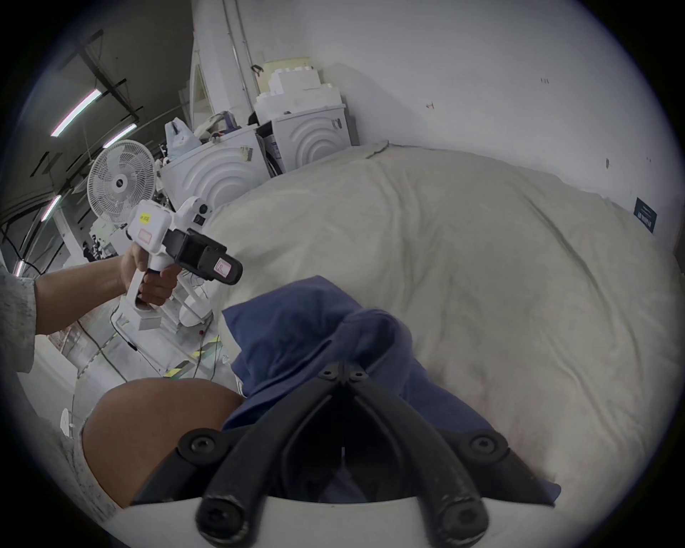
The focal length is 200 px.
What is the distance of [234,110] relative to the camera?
1.277 meters

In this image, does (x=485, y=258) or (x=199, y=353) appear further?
(x=199, y=353)

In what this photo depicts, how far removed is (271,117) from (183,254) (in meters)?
1.146

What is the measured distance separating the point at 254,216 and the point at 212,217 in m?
0.361

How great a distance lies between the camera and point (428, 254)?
28.1 cm

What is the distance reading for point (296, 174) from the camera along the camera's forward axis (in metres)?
0.839

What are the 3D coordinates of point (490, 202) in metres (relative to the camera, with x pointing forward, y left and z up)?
(0.354, -0.327, 0.158)

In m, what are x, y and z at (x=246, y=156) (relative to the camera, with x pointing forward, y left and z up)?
(0.891, 0.515, 0.633)

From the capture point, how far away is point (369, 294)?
25.6 centimetres

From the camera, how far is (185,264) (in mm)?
211

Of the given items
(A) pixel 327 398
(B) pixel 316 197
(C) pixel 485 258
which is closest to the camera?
(A) pixel 327 398

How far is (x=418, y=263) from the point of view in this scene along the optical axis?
0.273m

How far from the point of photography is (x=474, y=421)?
0.102 meters

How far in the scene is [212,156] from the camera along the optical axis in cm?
77.6

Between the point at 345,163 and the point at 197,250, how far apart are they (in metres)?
0.765

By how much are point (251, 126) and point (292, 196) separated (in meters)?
0.660

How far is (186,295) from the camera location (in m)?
1.233

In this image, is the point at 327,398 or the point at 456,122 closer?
the point at 327,398

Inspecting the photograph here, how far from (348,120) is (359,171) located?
1.013m

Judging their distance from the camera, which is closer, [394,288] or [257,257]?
[394,288]

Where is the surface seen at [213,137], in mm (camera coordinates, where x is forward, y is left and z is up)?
(743, 660, 701)

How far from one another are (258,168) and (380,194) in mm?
846

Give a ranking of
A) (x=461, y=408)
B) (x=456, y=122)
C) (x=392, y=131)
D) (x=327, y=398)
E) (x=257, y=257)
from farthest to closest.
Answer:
(x=392, y=131) > (x=456, y=122) > (x=257, y=257) > (x=461, y=408) > (x=327, y=398)
